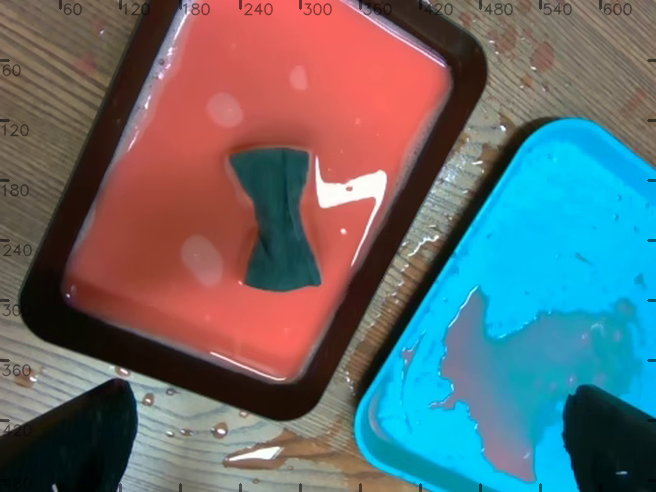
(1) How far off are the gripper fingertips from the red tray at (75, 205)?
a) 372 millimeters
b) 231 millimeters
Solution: b
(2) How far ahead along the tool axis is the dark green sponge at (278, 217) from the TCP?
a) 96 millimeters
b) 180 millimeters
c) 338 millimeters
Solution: b
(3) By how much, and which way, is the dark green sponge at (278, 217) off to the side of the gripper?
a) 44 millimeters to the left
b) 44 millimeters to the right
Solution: a
